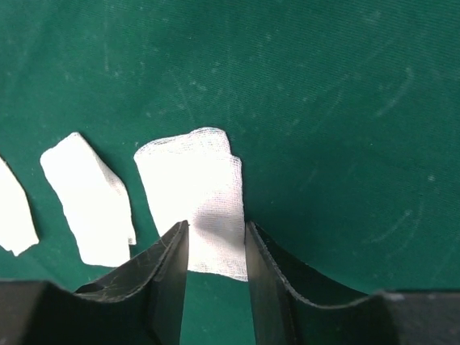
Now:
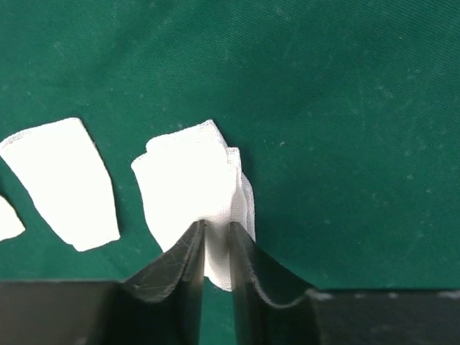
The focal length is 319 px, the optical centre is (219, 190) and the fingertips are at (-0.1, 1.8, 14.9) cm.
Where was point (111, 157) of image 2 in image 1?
[20, 172]
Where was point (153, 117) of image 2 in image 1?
[39, 134]
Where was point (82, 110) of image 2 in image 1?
out of view
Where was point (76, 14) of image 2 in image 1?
out of view
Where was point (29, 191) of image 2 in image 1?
out of view
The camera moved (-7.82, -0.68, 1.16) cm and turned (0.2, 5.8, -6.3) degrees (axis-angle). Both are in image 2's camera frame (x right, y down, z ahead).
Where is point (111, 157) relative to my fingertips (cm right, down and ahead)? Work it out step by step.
Same point in image 1: (20, 172)
Lens distortion: small
Corrected for the turn = (20, 172) rotated by (-0.2, -5.8, 6.3) degrees = (-24, 147)
Parallax in x = -24 − 111 = -135 px
Pixels from centre = -24 − 219 = -243 px
Depth = (focal length × move right − pixels from centre × move ahead) / parallax = (319 × (-7.82) − (-243) × 1.16) / (-135) = (-2494.58 − (-281.88)) / (-135) = -2212.7 / (-135) = 16.4 cm
Right of the camera = (x − centre x) × depth / focal length = (111 − 219) × 16.4 / 319 = -5.6 cm
Down from the camera = (y − centre y) × depth / focal length = (157 − 190) × 16.4 / 319 = -1.7 cm
From the fingertips = (right, down, depth) − fingertips = (-5.6, -1.7, 16.4) − (-0.1, 1.8, 14.9) = (-5.5, -3.5, 1.5) cm
Between the fingers? no
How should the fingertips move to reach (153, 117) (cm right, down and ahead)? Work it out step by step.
Same point in image 1: (39, 134)
Lens distortion: small
Corrected for the turn = (39, 134) rotated by (-0.2, -5.8, 6.3) degrees = (2, 109)
Parallax in x = 2 − 153 = -151 px
Pixels from centre = 2 − 219 = -217 px
Depth = (focal length × move right − pixels from centre × move ahead) / parallax = (319 × (-7.82) − (-217) × 1.16) / (-151) = (-2494.58 − (-251.72)) / (-151) = -2242.86 / (-151) = 14.9 cm
Right of the camera = (x − centre x) × depth / focal length = (153 − 219) × 14.9 / 319 = -3.1 cm
Down from the camera = (y − centre y) × depth / focal length = (117 − 190) × 14.9 / 319 = -3.4 cm
From the fingertips = (right, down, depth) − fingertips = (-3.1, -3.4, 14.9) − (-0.1, 1.8, 14.9) = (-3.0, -5.2, 0.0) cm
Between the fingers? no
